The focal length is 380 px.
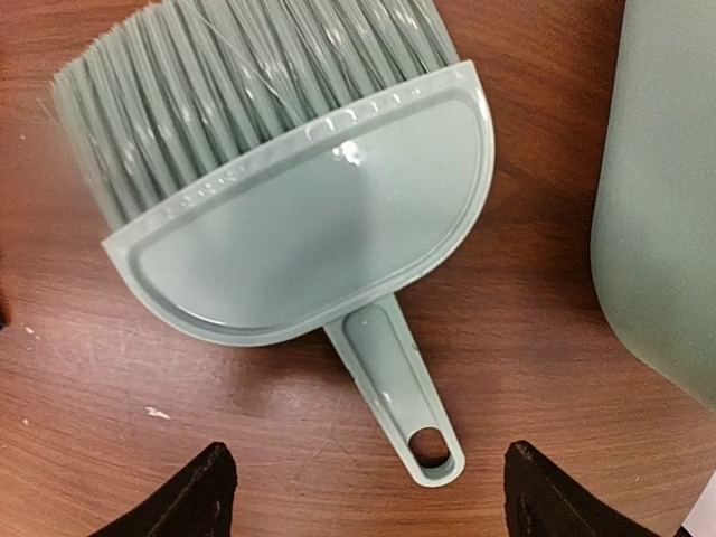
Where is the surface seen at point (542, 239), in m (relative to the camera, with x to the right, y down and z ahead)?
(0.060, -0.009, 0.119)

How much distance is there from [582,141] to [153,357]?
0.17 metres

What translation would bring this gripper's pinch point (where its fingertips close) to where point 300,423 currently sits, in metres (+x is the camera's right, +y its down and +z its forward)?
(-0.024, 0.000, 0.030)

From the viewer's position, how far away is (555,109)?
0.362ft

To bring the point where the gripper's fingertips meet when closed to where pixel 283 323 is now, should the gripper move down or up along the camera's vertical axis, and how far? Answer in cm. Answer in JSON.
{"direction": "up", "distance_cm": 3.8}

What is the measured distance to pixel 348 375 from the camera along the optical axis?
121mm

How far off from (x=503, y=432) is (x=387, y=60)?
138 mm

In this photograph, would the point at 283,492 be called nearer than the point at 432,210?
No

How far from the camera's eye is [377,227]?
106 mm

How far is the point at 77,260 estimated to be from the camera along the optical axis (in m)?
0.10

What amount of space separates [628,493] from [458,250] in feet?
0.64

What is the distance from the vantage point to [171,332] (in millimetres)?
111

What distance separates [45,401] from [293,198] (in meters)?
0.13

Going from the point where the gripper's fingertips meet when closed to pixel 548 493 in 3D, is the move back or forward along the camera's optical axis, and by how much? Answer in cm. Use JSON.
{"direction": "back", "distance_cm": 2.9}

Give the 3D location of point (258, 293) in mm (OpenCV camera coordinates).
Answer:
(-30, 8, 107)

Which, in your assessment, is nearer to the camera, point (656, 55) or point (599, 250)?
point (656, 55)

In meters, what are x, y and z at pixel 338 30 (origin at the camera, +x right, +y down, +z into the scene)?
(-0.007, -0.068, 0.095)

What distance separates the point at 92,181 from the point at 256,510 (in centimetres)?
13.8

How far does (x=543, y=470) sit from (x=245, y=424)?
9.6 cm

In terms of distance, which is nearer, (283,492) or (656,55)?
(656,55)

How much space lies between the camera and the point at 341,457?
12.7 centimetres

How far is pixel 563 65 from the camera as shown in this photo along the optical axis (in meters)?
0.11

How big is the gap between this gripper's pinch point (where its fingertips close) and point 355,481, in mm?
48

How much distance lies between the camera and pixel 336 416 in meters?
0.12

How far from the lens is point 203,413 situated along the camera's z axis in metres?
0.12
